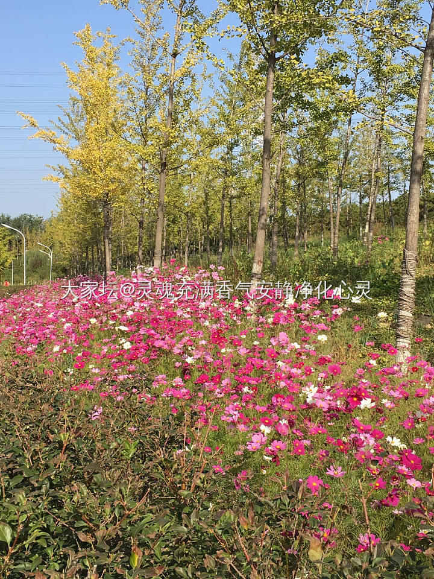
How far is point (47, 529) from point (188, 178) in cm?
2242

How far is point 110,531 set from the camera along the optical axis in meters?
1.54

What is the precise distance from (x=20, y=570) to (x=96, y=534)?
1.36 ft

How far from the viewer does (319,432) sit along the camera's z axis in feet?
10.9

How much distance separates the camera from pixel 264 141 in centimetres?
807

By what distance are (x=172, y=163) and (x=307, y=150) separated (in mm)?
9598

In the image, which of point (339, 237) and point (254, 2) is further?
point (339, 237)

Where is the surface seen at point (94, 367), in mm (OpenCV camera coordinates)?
(-1815, 1146, 5566)

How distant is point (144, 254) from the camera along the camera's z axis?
4500 centimetres

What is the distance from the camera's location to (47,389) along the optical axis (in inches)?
136

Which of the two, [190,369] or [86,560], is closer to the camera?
[86,560]

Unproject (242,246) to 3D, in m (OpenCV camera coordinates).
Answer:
(2.84, -4.82, 42.66)

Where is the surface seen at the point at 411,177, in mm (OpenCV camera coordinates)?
(2909, -1682, 5629)

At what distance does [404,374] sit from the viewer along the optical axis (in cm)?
456

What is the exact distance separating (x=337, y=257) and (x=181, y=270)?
584 centimetres

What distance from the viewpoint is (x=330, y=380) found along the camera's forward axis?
14.6ft

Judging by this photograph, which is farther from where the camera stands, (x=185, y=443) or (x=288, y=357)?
(x=288, y=357)

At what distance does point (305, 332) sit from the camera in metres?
6.37

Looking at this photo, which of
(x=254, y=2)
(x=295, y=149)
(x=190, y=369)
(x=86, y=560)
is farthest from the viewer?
(x=295, y=149)

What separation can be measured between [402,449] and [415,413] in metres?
0.93

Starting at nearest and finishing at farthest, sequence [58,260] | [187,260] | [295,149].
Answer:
[295,149] < [187,260] < [58,260]

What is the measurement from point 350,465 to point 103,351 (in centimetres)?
393

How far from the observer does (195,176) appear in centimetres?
1903
